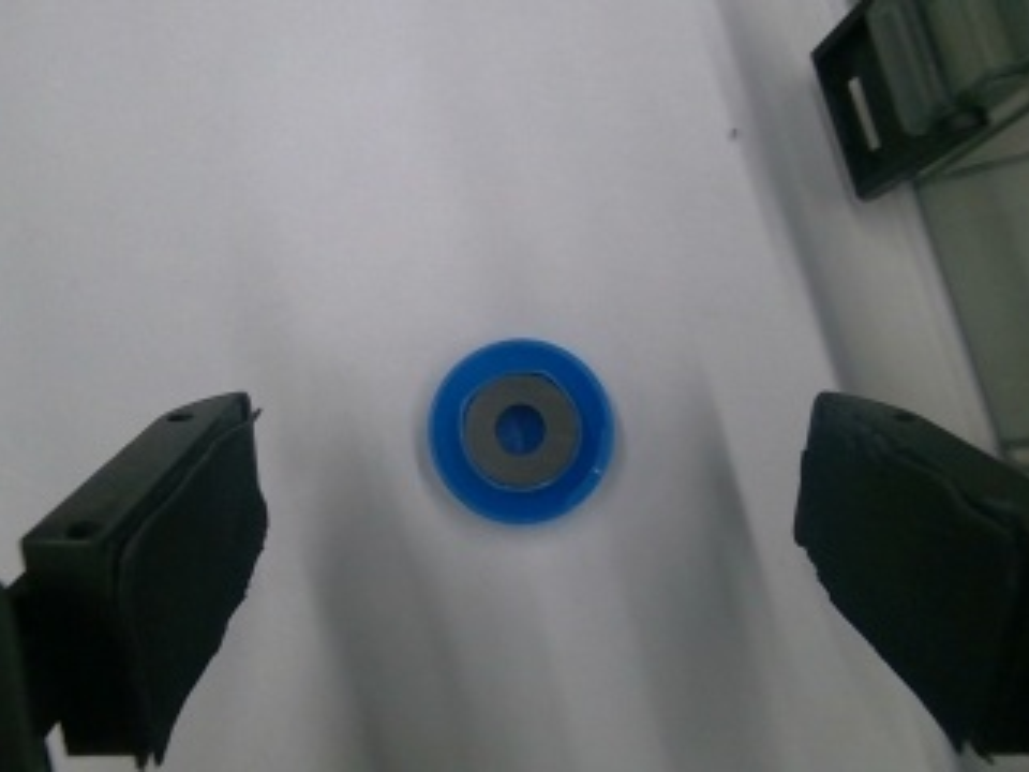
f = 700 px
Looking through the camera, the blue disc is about 4.3 inches away.
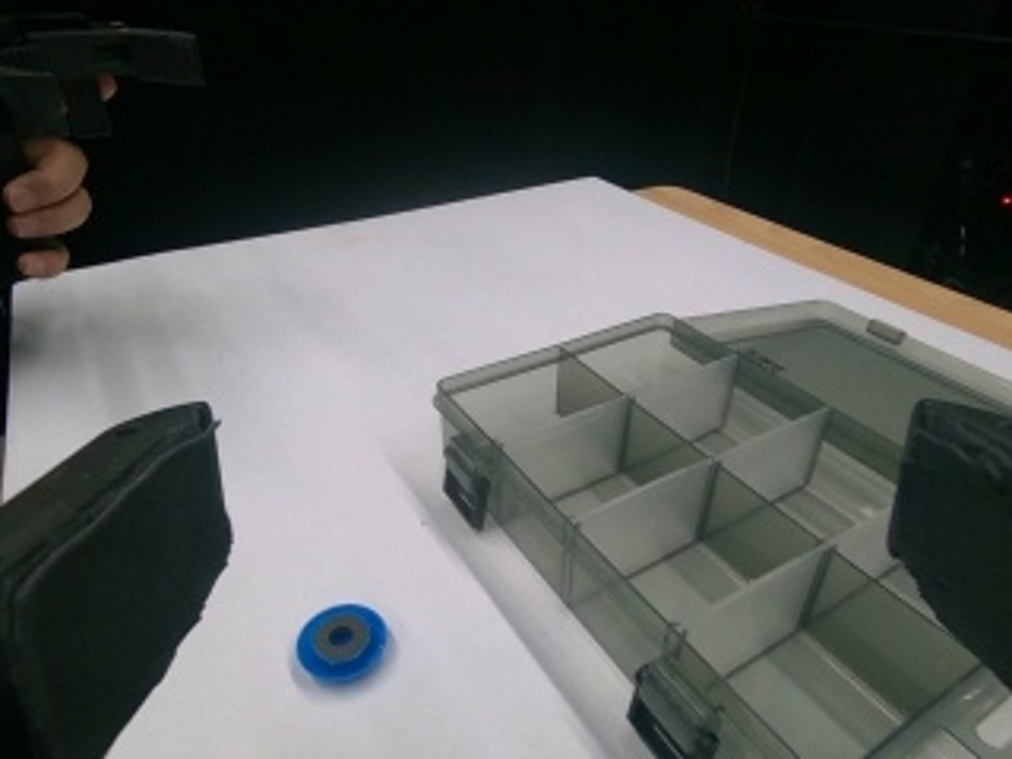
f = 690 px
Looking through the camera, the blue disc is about 8.9 inches away.
